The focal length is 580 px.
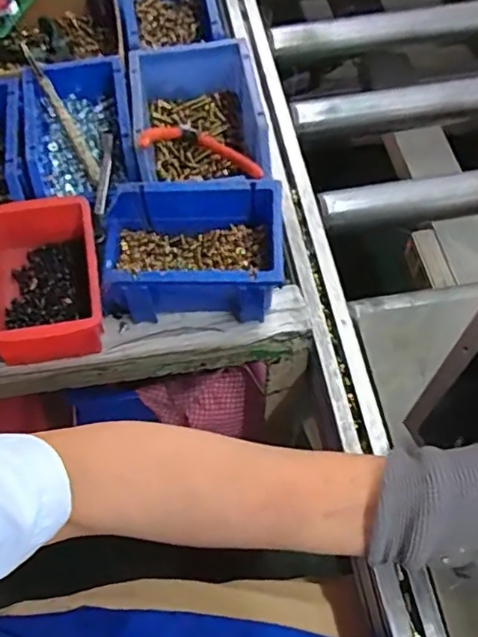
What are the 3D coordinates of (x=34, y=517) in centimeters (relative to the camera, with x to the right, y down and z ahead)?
(-11.3, 11.0, 30.3)

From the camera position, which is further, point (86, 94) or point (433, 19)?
point (433, 19)

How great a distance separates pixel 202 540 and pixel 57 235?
0.343 m

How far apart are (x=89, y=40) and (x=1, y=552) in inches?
25.47

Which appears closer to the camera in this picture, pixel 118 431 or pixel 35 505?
pixel 35 505

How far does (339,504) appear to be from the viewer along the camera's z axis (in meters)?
0.297

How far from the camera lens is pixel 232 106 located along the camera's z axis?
650 mm

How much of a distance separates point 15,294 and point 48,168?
140 mm

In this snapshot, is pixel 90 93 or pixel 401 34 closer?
pixel 90 93

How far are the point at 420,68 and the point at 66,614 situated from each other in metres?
0.880

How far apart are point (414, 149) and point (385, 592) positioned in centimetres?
91.3

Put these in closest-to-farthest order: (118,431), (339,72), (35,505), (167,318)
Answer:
1. (35,505)
2. (118,431)
3. (167,318)
4. (339,72)

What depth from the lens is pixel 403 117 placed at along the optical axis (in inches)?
30.54

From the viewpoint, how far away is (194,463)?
32.1 centimetres

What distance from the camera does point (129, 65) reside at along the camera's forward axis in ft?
1.953

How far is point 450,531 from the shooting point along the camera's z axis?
0.278m

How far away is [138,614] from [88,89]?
52.9cm

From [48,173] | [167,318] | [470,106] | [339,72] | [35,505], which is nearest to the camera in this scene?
[35,505]

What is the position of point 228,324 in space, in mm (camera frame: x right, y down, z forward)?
(-10, 8, 524)

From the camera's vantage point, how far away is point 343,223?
0.683 meters

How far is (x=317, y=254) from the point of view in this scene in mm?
603

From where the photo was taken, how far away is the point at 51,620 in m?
0.463

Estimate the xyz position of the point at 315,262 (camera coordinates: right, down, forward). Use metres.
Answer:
(0.077, -0.055, 0.605)
